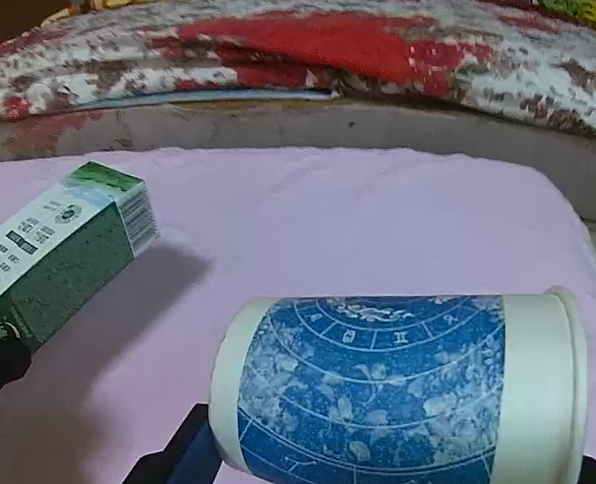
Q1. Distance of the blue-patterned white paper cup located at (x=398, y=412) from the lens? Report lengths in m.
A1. ~0.083 m

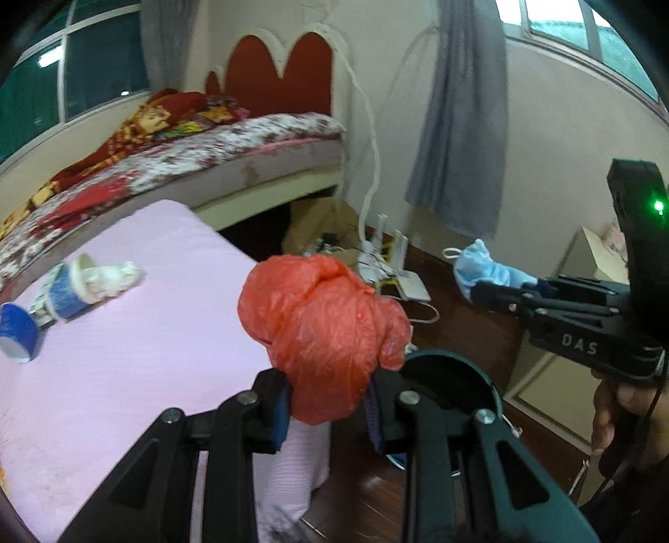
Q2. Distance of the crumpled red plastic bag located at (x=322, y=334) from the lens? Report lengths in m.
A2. ~0.083 m

